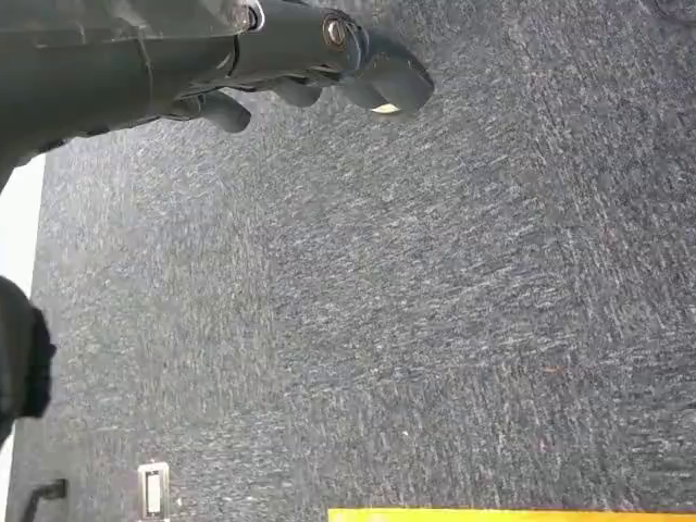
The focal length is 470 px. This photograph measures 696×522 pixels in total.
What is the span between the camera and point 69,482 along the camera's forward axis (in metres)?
1.13

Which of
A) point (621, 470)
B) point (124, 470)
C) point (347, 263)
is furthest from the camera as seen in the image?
point (124, 470)

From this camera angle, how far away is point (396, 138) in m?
0.69

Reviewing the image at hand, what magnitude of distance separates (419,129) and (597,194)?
256mm

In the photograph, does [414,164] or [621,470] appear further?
[414,164]

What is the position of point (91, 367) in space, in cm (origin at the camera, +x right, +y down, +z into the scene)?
(-66.5, 27.5, 116.0)

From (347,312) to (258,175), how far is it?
0.34 meters

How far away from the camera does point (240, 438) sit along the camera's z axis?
782 millimetres

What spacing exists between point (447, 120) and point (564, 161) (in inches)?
6.73

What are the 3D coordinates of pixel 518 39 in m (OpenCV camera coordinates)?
(0.216, -0.283, 0.606)

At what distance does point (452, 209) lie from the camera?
615 millimetres

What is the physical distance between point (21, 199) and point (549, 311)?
1.77m

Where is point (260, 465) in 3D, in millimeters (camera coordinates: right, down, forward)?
(-143, 332, 743)

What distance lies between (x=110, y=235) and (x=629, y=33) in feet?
3.89

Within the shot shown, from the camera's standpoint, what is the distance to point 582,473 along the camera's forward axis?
0.47m

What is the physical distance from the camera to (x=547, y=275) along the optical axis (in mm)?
528

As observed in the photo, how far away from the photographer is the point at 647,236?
478 millimetres

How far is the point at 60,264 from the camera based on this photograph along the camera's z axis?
4.589 ft

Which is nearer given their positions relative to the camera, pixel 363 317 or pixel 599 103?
pixel 599 103

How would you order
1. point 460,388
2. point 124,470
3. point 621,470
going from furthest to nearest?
point 124,470 > point 460,388 > point 621,470

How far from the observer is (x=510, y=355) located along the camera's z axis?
0.54 meters

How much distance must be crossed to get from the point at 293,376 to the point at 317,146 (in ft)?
1.26

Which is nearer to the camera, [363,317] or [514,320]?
[514,320]
